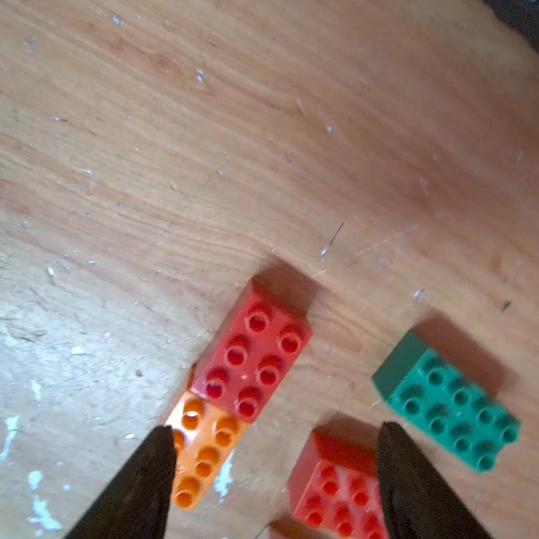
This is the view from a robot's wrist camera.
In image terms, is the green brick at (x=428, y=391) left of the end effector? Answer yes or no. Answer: No.
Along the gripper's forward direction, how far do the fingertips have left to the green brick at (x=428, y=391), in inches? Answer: It's 2.2 in.
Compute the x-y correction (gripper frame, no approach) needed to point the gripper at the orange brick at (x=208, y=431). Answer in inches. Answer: Shift 1.2 in to the left and 2.0 in down.
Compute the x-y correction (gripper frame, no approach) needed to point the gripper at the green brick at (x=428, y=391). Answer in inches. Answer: The alignment correction needed for the green brick at (x=428, y=391) in the gripper's frame is 2.7 in to the right and 1.7 in down.
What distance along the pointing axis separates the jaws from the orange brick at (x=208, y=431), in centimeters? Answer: The orange brick at (x=208, y=431): 4.3 cm.
